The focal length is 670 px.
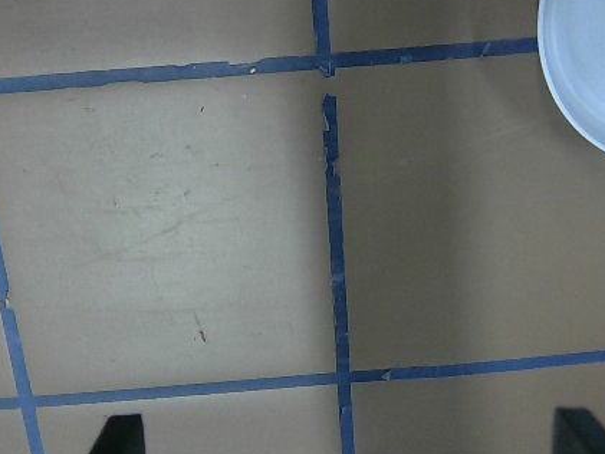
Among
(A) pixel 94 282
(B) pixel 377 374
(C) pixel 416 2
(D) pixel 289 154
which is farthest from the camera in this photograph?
(B) pixel 377 374

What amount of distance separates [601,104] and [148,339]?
1.193 feet

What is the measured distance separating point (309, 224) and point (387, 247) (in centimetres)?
5.9

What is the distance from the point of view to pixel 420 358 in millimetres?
525

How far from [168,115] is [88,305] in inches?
6.19

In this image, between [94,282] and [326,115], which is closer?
[326,115]

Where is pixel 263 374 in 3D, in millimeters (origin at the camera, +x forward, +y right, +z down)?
(525, -30, 113)

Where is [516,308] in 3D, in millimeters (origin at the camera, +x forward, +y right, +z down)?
(511, 161, 61)

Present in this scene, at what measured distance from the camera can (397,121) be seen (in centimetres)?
45.2

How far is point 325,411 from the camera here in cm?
54.1

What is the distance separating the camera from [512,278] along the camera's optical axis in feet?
1.644

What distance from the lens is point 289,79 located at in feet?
1.437

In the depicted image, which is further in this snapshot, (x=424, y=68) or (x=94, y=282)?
(x=94, y=282)

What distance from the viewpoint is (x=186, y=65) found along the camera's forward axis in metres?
0.432

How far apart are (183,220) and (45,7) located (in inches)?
6.52

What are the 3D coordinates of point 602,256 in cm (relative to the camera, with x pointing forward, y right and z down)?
(49.7, 22.1, 2.1)

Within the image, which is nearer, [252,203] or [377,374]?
[252,203]

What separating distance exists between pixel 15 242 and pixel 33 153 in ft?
0.226

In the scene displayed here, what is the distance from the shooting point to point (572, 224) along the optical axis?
1.596 feet

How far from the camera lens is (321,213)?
476mm

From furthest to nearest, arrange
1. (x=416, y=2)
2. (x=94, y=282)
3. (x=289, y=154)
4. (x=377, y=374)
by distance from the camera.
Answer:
(x=377, y=374) → (x=94, y=282) → (x=289, y=154) → (x=416, y=2)

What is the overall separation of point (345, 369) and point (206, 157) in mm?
198

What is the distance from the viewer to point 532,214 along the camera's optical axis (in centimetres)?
48.2
